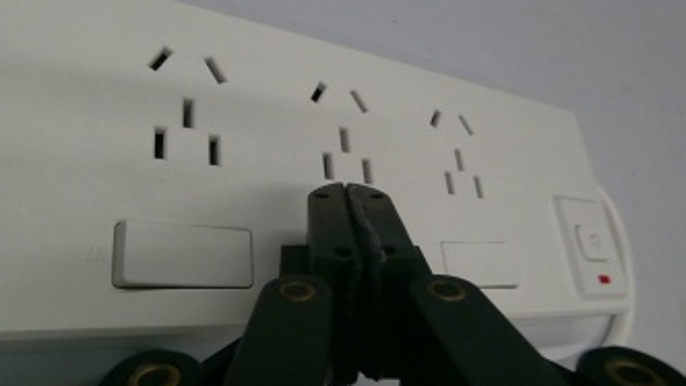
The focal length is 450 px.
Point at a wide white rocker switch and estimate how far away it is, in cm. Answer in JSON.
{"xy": [180, 254], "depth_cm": 9.8}
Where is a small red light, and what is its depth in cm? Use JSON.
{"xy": [604, 279], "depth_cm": 16.1}
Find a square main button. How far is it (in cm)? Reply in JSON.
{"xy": [591, 242], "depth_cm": 16.5}
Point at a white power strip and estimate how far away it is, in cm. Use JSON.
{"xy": [83, 178], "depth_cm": 9.5}
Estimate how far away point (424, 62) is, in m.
0.199
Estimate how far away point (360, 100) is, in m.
0.139
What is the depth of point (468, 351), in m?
0.061
